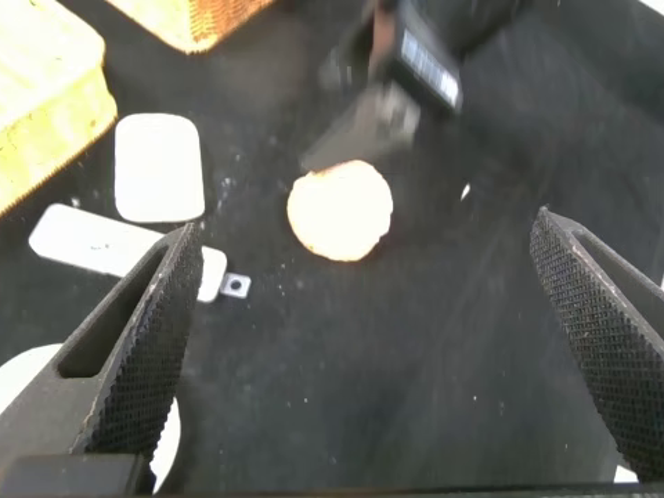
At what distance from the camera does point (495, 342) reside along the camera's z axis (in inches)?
13.85

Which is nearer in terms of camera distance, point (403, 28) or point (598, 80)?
point (403, 28)

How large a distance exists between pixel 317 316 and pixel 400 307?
2.59 inches

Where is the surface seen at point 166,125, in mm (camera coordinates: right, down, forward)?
(-133, -100, 358)

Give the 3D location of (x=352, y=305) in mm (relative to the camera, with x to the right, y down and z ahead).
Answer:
(15, 42, 338)

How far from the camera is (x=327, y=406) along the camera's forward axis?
0.302 m

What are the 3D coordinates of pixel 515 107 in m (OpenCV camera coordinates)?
(0.194, -0.150, 0.472)

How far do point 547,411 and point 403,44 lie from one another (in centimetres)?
28.5

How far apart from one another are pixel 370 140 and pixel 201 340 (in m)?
0.174

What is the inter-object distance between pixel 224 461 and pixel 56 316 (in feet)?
0.470

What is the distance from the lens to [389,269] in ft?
1.175

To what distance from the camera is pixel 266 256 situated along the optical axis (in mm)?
339

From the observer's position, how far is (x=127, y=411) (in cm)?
7.7

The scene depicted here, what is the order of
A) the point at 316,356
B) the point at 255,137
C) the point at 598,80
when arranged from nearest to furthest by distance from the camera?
the point at 316,356, the point at 255,137, the point at 598,80

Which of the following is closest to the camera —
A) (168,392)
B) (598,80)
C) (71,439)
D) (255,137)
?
(71,439)

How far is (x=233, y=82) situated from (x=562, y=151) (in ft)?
1.102

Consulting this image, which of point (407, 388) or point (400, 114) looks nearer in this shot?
point (400, 114)

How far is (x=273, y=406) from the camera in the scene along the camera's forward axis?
0.294 metres

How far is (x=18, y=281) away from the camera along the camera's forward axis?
0.291m

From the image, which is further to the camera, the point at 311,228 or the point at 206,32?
the point at 206,32

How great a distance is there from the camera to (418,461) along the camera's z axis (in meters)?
0.299

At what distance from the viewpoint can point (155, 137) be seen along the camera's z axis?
351 mm

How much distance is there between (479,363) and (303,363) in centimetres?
13.6
